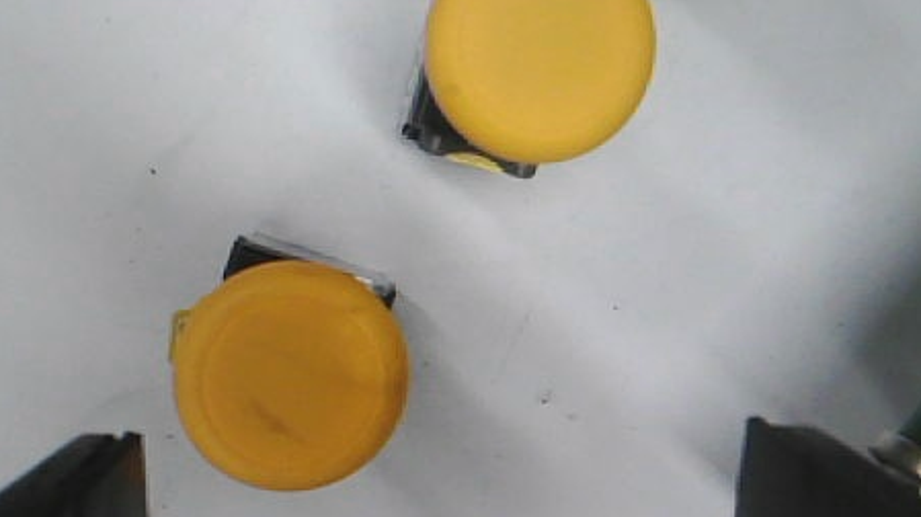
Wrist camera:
From where the picture was taken, the round yellow button near (292,360) is about 162 mm away.
The real width of the round yellow button near (292,360) is roughly 37 mm.
